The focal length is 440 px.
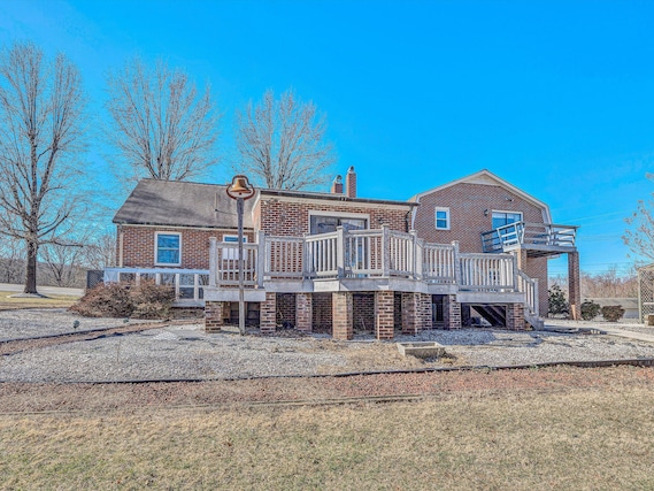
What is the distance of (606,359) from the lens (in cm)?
748

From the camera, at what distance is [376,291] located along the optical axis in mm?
9272

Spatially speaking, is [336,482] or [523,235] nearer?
[336,482]

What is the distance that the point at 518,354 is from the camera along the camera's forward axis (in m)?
7.80

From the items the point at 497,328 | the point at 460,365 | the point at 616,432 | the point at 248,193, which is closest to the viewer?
the point at 616,432

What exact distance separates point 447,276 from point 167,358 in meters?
7.05

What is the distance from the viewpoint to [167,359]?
699 cm

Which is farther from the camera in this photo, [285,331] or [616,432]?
[285,331]

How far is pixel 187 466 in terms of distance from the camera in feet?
10.9

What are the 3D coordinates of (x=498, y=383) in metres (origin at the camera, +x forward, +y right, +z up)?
(5.95, 2.38, -1.91)

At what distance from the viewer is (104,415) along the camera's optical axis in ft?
14.9

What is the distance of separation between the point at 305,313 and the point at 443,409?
5536 millimetres

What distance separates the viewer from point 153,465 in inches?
132

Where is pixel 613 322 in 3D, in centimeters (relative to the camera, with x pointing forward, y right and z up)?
(1757, 1183, -318)

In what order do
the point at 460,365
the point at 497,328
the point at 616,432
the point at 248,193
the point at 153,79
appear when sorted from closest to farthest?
1. the point at 616,432
2. the point at 460,365
3. the point at 248,193
4. the point at 497,328
5. the point at 153,79

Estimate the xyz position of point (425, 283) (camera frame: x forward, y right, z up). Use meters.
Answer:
(10.27, 2.36, -0.90)

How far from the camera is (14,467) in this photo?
3327 millimetres

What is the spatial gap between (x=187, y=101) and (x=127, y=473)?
32.1m

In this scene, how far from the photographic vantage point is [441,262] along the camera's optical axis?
1135 cm

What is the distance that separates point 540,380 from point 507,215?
17.0m

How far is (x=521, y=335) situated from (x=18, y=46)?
90.4ft

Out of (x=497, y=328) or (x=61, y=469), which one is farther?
(x=497, y=328)

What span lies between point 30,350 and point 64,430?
440 cm
